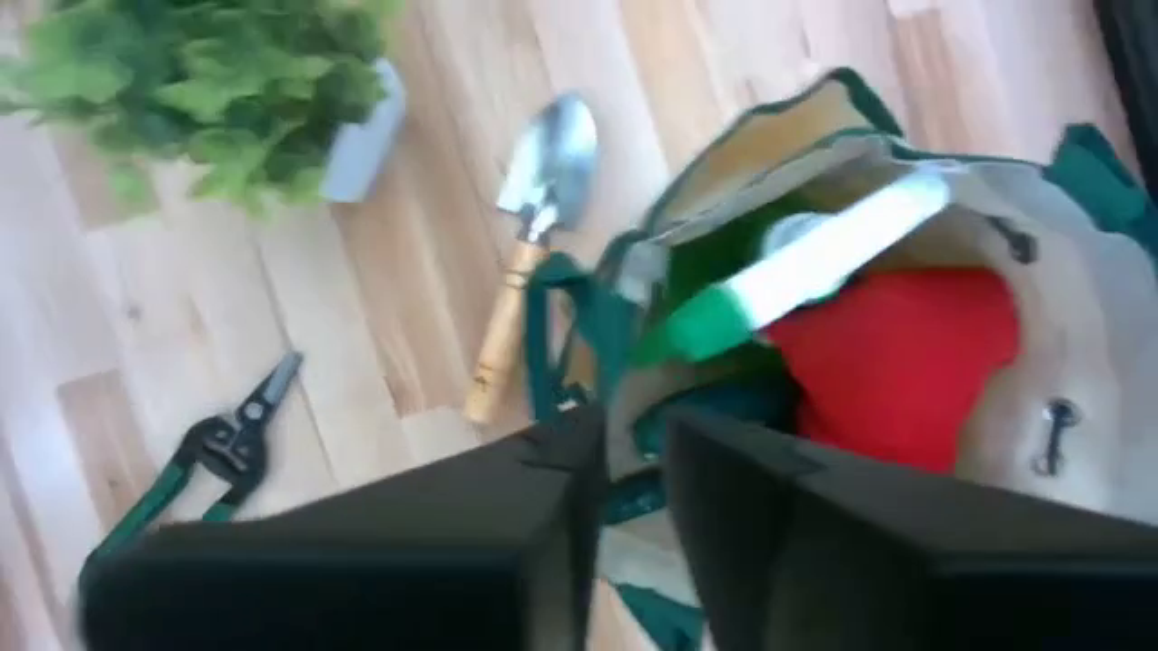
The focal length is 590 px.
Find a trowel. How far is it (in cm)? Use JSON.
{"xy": [545, 190], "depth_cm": 30.5}
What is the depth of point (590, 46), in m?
0.304
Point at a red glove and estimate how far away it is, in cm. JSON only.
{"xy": [943, 324], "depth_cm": 18.0}
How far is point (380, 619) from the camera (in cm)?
3.4
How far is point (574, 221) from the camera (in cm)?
30.8
